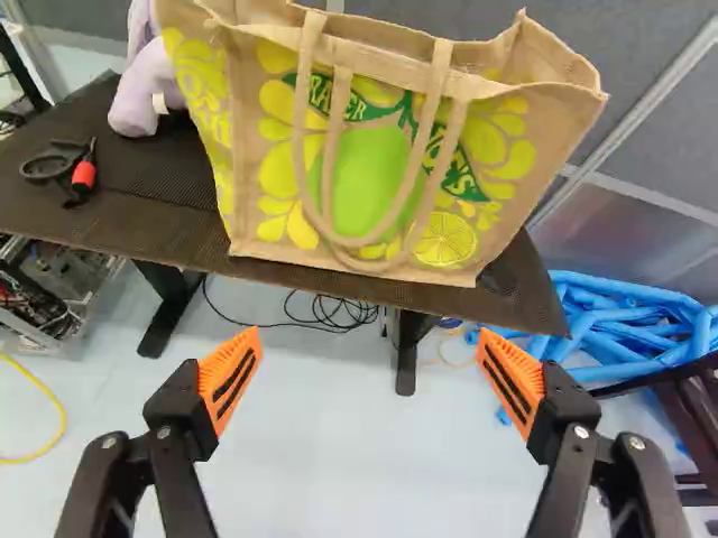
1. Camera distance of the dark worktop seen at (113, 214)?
Looks like 41.5cm.
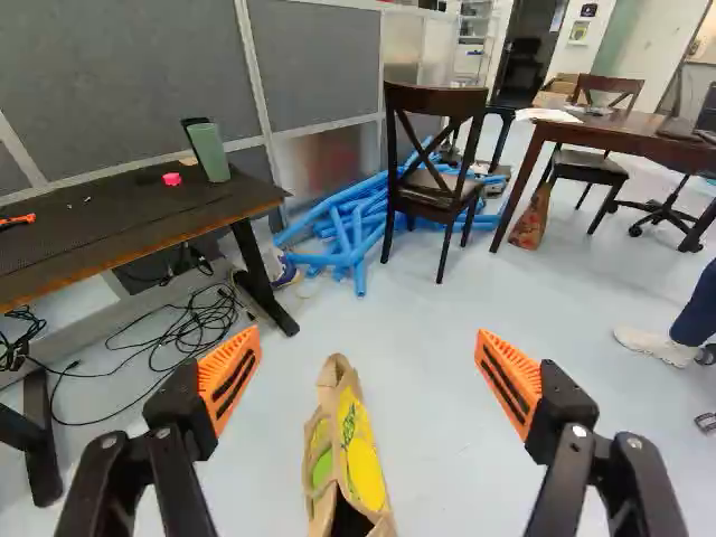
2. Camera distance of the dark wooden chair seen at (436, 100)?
Looks like 84.2cm.
